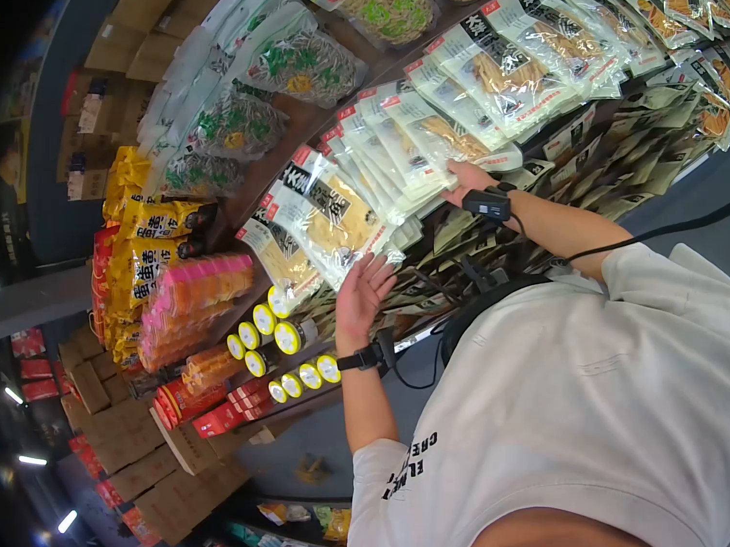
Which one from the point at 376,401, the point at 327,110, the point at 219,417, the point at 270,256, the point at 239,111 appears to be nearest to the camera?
the point at 376,401

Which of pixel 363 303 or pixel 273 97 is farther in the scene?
pixel 273 97

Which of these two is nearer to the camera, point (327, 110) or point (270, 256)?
point (327, 110)

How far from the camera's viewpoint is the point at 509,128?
467mm

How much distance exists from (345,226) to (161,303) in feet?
1.87

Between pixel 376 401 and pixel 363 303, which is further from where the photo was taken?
pixel 363 303

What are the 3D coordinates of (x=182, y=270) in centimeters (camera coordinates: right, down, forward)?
(-47.0, -0.8, 65.3)

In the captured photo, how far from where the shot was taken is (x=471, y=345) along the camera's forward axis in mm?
352

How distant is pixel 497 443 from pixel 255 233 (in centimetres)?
80.4

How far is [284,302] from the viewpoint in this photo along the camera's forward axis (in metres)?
0.83

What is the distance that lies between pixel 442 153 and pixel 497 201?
199 millimetres

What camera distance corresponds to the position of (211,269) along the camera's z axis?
2.408ft

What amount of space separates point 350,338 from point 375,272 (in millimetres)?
143

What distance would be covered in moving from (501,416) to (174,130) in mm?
733

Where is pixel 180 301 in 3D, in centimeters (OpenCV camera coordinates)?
(-47.7, 6.8, 65.3)

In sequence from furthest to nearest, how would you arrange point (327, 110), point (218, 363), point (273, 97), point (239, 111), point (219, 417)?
point (219, 417) > point (218, 363) > point (273, 97) > point (327, 110) > point (239, 111)

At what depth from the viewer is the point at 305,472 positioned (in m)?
2.12

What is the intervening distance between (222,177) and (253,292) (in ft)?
1.26

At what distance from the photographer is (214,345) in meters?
1.15

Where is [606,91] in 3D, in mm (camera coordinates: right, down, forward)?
(442, -365, 346)

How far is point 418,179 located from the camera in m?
0.51

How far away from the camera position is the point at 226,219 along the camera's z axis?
78.3cm

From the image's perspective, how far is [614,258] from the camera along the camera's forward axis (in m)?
0.25
